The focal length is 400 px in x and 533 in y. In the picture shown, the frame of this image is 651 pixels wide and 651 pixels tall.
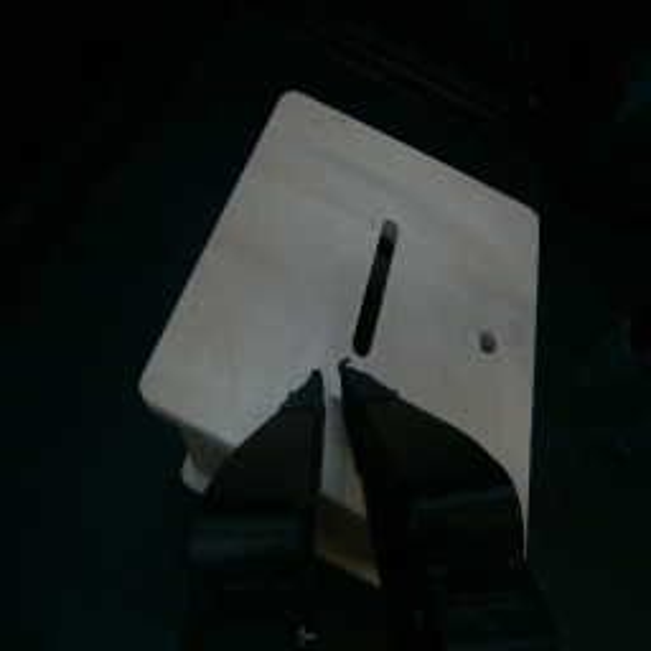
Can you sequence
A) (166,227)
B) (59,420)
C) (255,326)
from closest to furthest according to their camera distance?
(255,326) < (59,420) < (166,227)

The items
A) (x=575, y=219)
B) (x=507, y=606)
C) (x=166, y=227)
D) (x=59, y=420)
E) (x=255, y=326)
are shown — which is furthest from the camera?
(x=575, y=219)

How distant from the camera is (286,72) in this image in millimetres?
406

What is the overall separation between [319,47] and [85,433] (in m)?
0.368

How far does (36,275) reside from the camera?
0.274 metres

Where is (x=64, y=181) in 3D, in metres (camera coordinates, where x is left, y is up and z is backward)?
(0.190, 0.083, -0.294)

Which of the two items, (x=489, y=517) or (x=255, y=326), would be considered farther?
(x=255, y=326)

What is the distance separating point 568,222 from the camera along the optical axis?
389 millimetres

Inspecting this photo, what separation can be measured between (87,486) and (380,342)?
18.3cm

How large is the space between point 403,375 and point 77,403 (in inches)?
8.03

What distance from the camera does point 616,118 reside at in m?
0.375

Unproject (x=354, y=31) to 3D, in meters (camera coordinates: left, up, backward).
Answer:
(-0.040, 0.250, -0.441)

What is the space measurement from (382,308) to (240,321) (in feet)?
0.203

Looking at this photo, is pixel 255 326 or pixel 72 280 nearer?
pixel 255 326

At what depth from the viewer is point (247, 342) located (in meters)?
0.159

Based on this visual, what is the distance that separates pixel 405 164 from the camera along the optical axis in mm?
212

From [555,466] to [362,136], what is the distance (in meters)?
0.224

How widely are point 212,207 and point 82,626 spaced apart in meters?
0.228

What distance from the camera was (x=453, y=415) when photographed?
16.1 cm

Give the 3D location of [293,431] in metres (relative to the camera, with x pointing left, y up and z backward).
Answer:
(0.006, -0.019, -0.097)

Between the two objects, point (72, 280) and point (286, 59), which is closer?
point (72, 280)

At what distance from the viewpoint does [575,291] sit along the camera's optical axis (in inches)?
13.96

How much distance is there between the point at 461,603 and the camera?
6.8 centimetres
